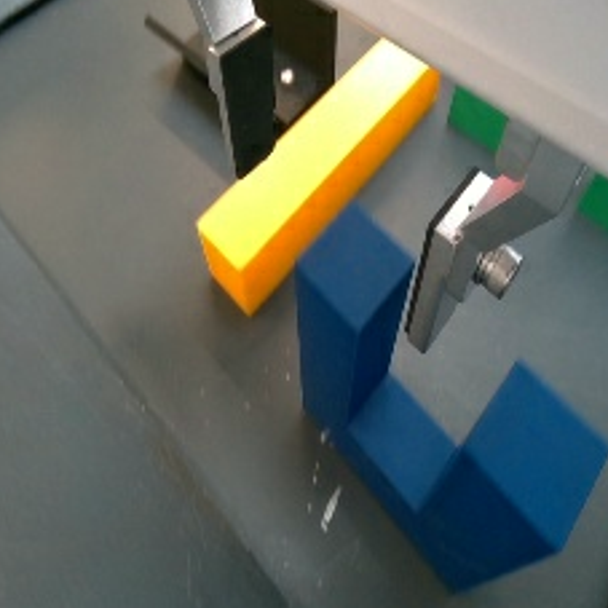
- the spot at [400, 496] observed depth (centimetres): 18
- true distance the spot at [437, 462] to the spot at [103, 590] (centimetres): 14
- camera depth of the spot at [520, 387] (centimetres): 12
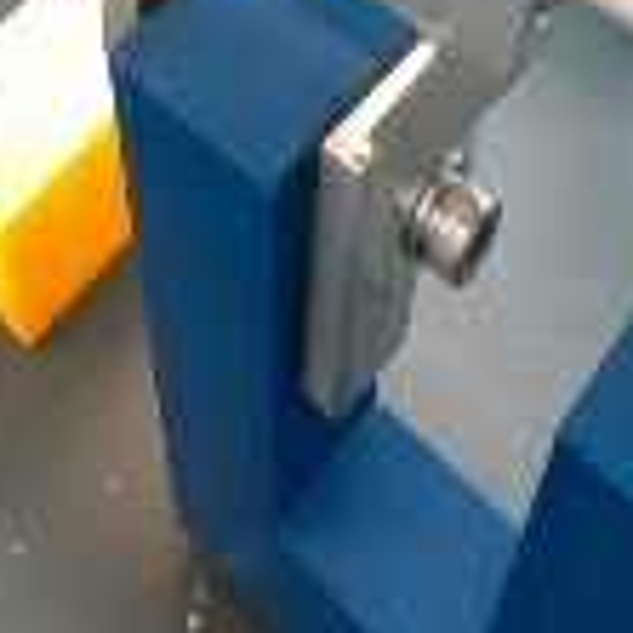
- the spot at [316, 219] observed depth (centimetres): 12
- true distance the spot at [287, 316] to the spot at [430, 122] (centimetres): 3
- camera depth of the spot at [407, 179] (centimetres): 11
